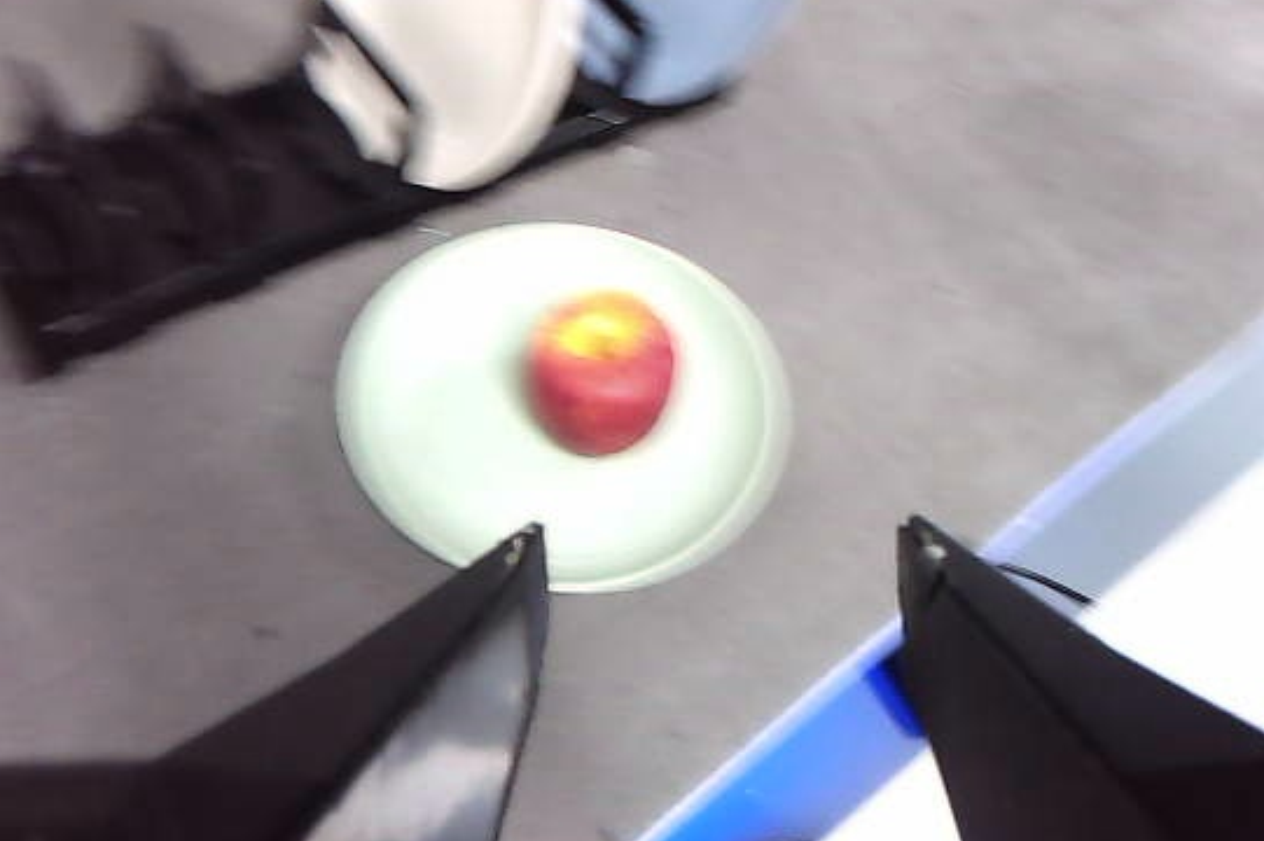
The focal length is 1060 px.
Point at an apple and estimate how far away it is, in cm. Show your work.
Pixel: (601, 358)
Edge pixels: (600, 290), (600, 454)
Span in the image = 454 − 290 = 164 px
Physical span ≈ 7.6 cm
Depth = focal length × physical span ÷ span in the image = 1060 × 7.6 ÷ 164 = 49.1 cm
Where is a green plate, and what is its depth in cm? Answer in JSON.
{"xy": [452, 456], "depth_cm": 48.6}
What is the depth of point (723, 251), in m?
0.593
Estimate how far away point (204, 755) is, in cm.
7.8
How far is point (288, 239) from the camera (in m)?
0.512
